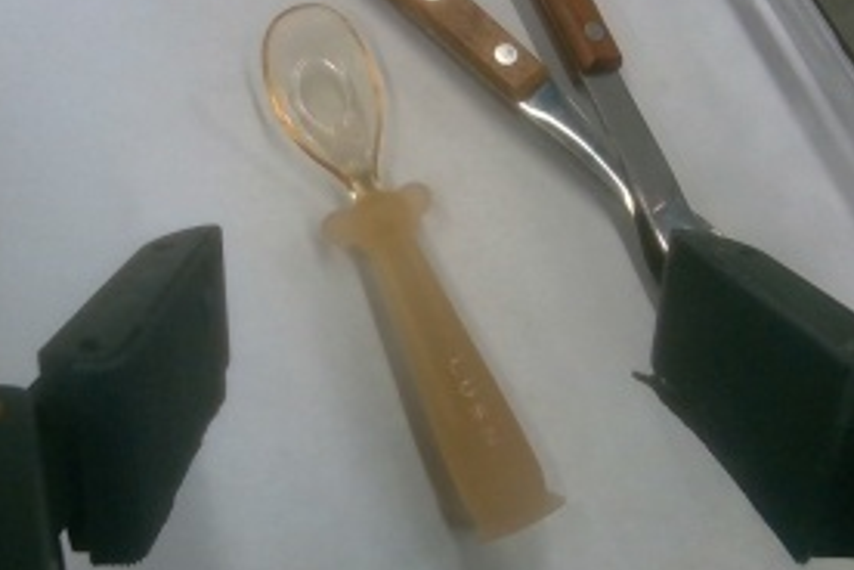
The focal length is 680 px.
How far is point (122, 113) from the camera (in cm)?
17.4
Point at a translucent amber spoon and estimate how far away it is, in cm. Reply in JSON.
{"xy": [320, 66], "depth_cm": 18.2}
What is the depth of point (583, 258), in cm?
17.0
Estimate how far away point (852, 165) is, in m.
0.183
